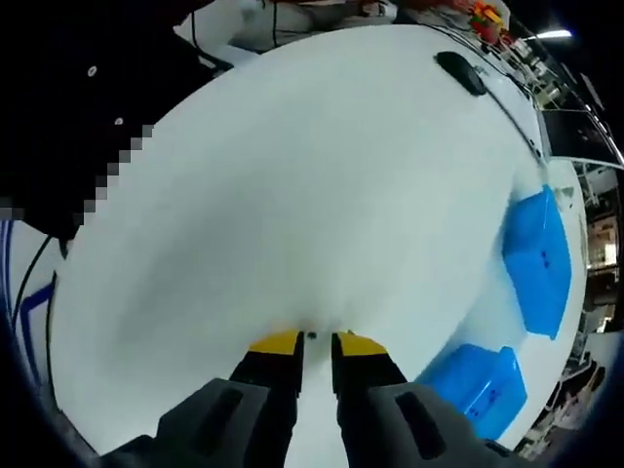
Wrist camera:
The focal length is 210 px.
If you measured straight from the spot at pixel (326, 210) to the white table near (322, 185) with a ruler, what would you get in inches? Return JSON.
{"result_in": 0.7}
